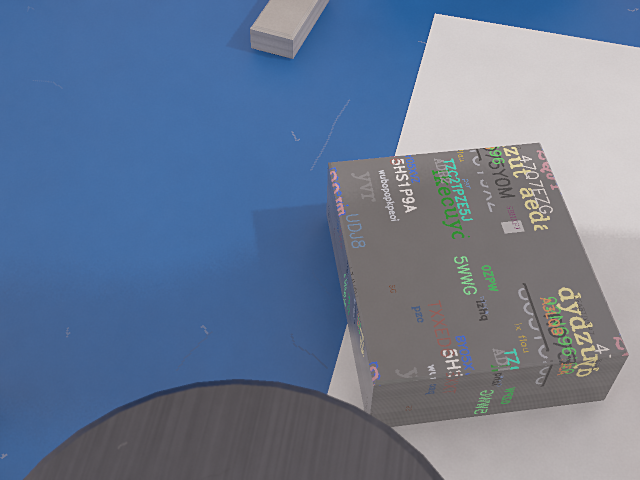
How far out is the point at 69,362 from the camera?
0.893 feet

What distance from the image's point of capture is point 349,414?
119 millimetres

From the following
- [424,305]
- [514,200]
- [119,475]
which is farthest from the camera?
[514,200]

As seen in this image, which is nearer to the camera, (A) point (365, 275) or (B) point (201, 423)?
(B) point (201, 423)

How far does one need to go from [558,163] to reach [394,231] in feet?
0.298

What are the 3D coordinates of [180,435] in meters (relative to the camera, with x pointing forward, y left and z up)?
(0.117, 0.019, -0.026)

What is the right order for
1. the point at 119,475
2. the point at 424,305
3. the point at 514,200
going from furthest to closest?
the point at 514,200 → the point at 424,305 → the point at 119,475

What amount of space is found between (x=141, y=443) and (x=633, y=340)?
0.670ft

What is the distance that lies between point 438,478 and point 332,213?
181mm

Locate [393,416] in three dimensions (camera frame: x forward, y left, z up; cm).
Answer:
(25.3, -2.1, -5.1)

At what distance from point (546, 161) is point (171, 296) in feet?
0.429

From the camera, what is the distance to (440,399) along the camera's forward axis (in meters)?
0.249

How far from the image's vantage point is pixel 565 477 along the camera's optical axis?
0.821ft

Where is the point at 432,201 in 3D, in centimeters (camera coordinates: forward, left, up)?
(27.8, -3.5, 1.2)

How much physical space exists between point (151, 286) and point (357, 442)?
0.184 meters

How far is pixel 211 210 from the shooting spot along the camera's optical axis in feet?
1.022

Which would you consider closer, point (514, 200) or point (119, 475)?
point (119, 475)

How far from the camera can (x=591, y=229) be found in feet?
1.008

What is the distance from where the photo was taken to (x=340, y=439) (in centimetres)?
11.7

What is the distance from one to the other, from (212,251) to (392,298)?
75mm

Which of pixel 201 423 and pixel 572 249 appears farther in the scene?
pixel 572 249

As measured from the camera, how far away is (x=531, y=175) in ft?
0.936

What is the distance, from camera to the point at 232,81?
354 mm
